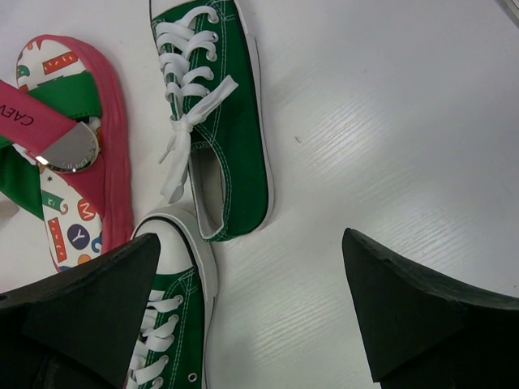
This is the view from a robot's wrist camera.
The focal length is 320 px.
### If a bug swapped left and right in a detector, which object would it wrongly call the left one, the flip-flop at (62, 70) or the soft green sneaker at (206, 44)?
The soft green sneaker.

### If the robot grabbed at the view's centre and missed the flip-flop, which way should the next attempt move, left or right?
Left.

